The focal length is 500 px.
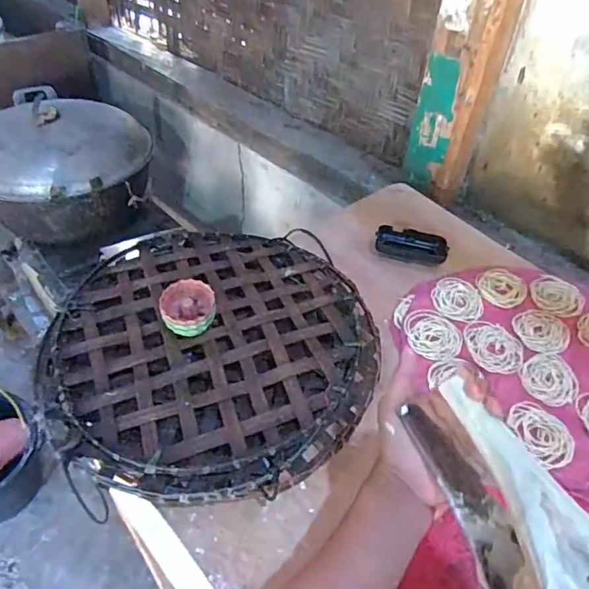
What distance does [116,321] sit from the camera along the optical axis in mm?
618

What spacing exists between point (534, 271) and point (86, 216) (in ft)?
3.304

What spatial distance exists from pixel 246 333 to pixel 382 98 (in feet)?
2.274

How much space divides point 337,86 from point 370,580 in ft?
3.396

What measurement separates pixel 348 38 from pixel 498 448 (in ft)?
3.228

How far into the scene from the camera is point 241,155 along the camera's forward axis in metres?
1.327

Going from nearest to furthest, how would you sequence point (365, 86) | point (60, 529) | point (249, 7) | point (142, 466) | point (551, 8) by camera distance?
1. point (142, 466)
2. point (551, 8)
3. point (365, 86)
4. point (249, 7)
5. point (60, 529)

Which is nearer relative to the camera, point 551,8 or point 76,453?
point 76,453

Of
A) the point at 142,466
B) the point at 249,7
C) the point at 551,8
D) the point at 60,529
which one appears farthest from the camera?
the point at 60,529

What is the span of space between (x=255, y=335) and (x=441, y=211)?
1.408ft

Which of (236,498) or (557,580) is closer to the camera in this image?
(557,580)

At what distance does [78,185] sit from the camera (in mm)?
1143

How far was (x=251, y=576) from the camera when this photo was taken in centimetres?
47.1

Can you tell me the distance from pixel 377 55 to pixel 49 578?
1.507 meters

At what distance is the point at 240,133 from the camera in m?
1.308

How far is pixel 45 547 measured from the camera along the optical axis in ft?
4.462

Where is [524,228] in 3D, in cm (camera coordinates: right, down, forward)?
(44.3, -12.6, 96.2)

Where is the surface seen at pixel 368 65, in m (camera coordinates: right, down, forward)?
(0.158, -0.487, 1.061)

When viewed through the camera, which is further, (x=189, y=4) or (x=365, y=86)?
(x=189, y=4)

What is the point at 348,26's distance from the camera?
1060 millimetres

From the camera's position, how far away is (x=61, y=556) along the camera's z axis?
1.348 m

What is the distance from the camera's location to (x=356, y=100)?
3.701 feet

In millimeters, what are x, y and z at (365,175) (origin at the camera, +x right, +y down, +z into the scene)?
(157, -263, 1104)
